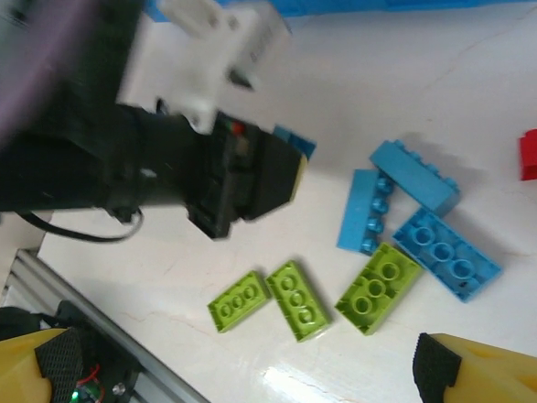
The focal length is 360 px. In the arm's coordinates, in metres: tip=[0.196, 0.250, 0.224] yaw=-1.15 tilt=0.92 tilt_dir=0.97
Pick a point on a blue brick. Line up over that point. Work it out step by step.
Blue brick: at (432, 243)
Going straight down, the gripper lands at: (413, 332)
Error right in the image ≈ 0.023 m
Error up in the image ≈ 0.061 m
Image right, in the arm's axes = (cos(yaw), sin(yaw)) = (cos(-1.15), sin(-1.15)) = (0.408, -0.913)
Image up, in the arm's axes = (-sin(yaw), cos(yaw)) = (0.913, 0.408)
Move = error right · image right + error up · image up = 0.023 · (0.408, -0.913) + 0.061 · (0.913, 0.408) = (0.065, 0.004) m
Goal = tip + move = (0.196, 0.250) + (0.065, 0.004) = (0.261, 0.254) m
Distance to move = √(0.065² + 0.004²) = 0.065 m
Lined up already (within 0.02 m)? 0.065 ≥ 0.02, so no
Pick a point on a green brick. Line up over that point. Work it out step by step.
Green brick: at (389, 274)
Going straight down, the gripper lands at: (413, 332)
Error right in the image ≈ -0.009 m
Error up in the image ≈ 0.041 m
Image right, in the arm's axes = (cos(yaw), sin(yaw)) = (cos(-1.15), sin(-1.15)) = (0.408, -0.913)
Image up, in the arm's axes = (-sin(yaw), cos(yaw)) = (0.913, 0.408)
Move = error right · image right + error up · image up = -0.009 · (0.408, -0.913) + 0.041 · (0.913, 0.408) = (0.034, 0.025) m
Goal = tip + move = (0.196, 0.250) + (0.034, 0.025) = (0.230, 0.275) m
Distance to move = √(0.034² + 0.025²) = 0.042 m
Lined up already (within 0.02 m)? 0.042 ≥ 0.02, so no
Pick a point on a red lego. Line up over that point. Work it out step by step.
Red lego: at (528, 142)
Going straight down, the gripper lands at: (413, 332)
Error right in the image ≈ 0.086 m
Error up in the image ≈ 0.113 m
Image right, in the arm's axes = (cos(yaw), sin(yaw)) = (cos(-1.15), sin(-1.15)) = (0.408, -0.913)
Image up, in the arm's axes = (-sin(yaw), cos(yaw)) = (0.913, 0.408)
Move = error right · image right + error up · image up = 0.086 · (0.408, -0.913) + 0.113 · (0.913, 0.408) = (0.138, -0.032) m
Goal = tip + move = (0.196, 0.250) + (0.138, -0.032) = (0.334, 0.218) m
Distance to move = √(0.138² + (-0.032)²) = 0.142 m
Lined up already (within 0.02 m)? 0.142 ≥ 0.02, so no
